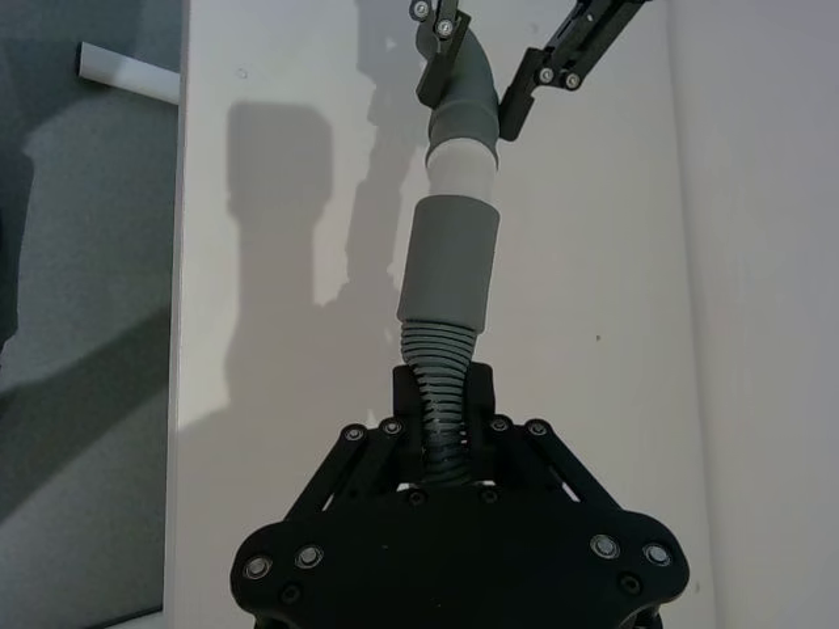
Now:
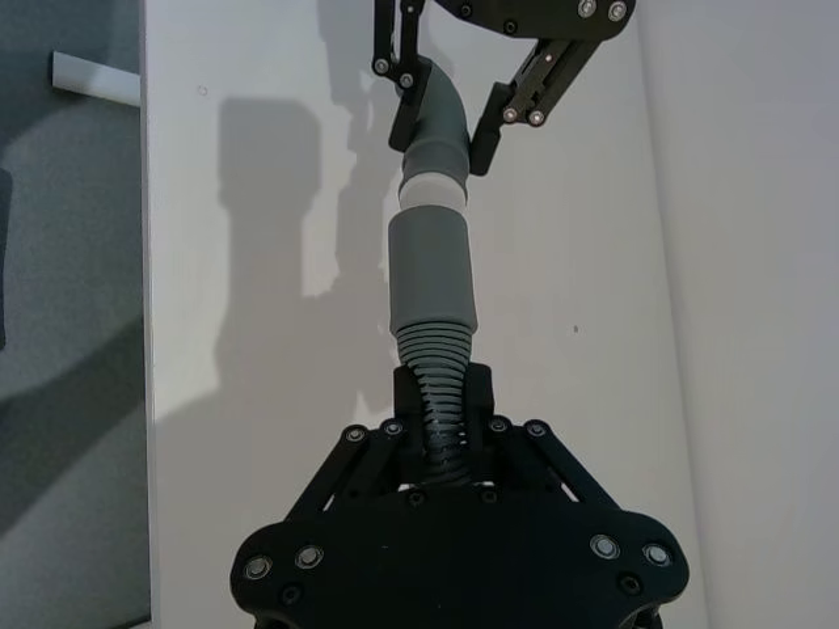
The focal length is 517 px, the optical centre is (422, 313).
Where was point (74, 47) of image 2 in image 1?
[102, 39]
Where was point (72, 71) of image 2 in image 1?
[99, 62]
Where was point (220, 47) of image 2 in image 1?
[257, 34]
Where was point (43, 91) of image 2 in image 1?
[70, 80]
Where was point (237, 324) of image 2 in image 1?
[261, 311]
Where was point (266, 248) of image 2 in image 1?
[293, 236]
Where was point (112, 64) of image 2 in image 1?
[138, 57]
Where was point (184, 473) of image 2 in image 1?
[201, 460]
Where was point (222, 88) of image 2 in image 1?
[256, 74]
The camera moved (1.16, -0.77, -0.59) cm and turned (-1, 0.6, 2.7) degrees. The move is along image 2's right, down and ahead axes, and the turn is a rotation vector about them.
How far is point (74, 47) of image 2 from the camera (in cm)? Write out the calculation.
Same point in image 1: (102, 39)
Lens distortion: small
Corrected for the turn = (102, 39) rotated by (1, -0.6, -2.7) degrees = (78, 41)
Disparity in y = 41 - 47 = -6 px, too small to triangulate
Depth by eye ≈ 89.9 cm
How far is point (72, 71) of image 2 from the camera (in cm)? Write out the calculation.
Same point in image 1: (99, 62)
Lens distortion: small
Corrected for the turn = (99, 62) rotated by (1, -0.6, -2.7) degrees = (77, 65)
Disparity in y = 65 - 71 = -6 px, too small to triangulate
Depth by eye ≈ 88.1 cm
